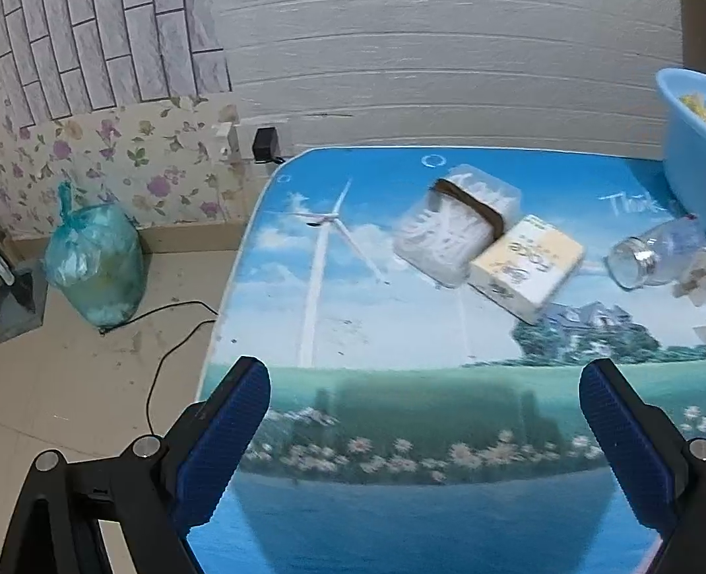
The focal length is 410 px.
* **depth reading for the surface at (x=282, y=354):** 22.0 cm
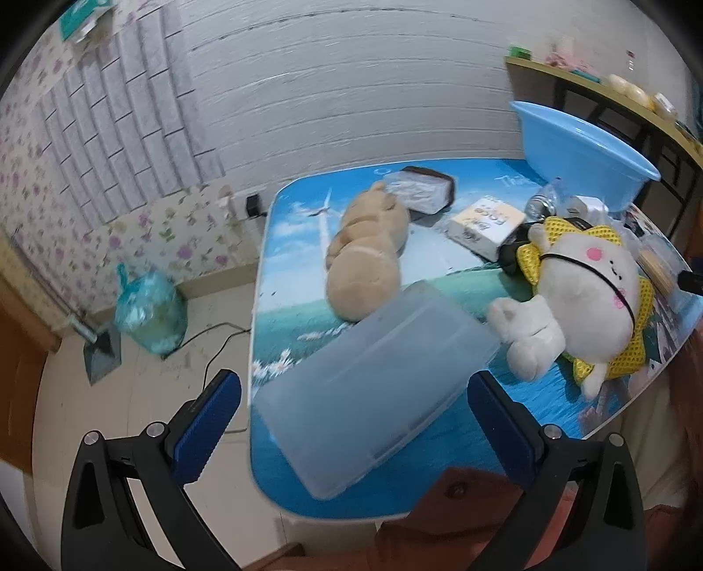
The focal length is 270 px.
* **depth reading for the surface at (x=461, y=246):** 20.6 cm
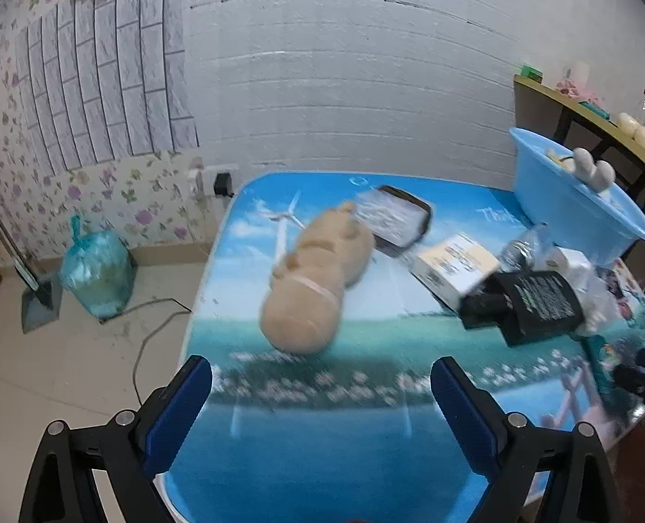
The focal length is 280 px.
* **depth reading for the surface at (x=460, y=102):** 63.2 cm
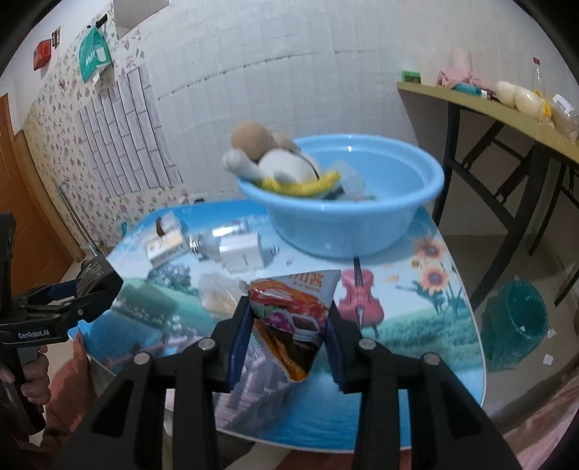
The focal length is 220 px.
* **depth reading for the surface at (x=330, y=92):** 58.4 cm
